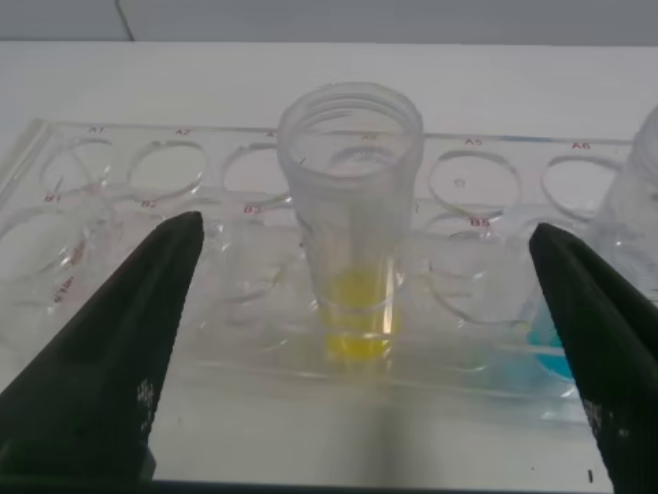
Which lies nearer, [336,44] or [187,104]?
[187,104]

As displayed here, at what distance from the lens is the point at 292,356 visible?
188 mm

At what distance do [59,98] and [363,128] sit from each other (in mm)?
295

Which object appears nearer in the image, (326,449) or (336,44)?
(326,449)

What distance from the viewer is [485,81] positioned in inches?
11.35

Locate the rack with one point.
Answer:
[58, 233]

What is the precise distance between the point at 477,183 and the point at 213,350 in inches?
6.31

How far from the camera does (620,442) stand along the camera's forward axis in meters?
0.080

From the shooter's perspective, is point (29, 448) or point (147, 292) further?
point (147, 292)

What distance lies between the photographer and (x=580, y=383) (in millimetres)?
94

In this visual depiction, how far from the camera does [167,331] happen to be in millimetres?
95

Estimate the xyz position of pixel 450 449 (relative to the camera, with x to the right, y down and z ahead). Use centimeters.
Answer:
(4.6, 7.6, 16.6)

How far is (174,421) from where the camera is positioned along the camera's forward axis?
178mm

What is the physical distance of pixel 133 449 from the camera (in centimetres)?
7.8

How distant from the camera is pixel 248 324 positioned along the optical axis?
0.192m

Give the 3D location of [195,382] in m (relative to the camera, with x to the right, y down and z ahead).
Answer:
(-0.057, 0.057, 0.187)

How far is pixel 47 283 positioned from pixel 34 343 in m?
0.032

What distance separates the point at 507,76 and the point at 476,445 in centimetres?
23.1
